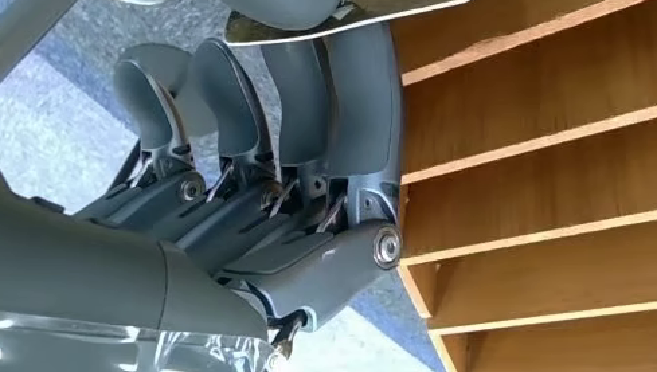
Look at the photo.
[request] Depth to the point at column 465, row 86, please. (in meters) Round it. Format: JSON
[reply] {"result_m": 0.18}
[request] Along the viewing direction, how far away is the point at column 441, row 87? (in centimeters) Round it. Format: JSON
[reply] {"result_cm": 18}
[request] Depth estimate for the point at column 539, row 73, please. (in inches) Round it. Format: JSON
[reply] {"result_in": 6}
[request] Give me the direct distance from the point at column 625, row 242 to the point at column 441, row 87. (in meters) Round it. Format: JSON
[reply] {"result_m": 0.07}
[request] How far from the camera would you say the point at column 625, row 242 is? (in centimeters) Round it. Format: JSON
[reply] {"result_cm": 17}
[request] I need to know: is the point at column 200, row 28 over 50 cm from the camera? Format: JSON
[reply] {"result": true}
